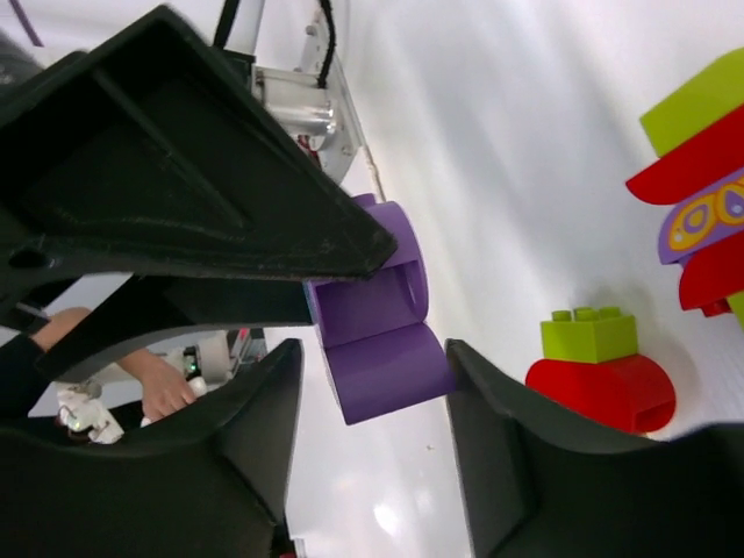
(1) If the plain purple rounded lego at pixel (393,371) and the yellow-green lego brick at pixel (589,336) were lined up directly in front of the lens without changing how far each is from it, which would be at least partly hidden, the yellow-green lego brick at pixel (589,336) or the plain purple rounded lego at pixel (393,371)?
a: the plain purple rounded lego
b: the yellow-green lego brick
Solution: b: the yellow-green lego brick
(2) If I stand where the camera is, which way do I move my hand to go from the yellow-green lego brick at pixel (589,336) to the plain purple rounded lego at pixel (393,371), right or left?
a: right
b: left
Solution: b: left
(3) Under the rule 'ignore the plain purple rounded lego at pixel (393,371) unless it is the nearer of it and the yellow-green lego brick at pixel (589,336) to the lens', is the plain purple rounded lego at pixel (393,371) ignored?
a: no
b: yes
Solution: a: no
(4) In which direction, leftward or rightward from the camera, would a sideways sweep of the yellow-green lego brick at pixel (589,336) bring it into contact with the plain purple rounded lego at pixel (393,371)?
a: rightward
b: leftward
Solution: b: leftward
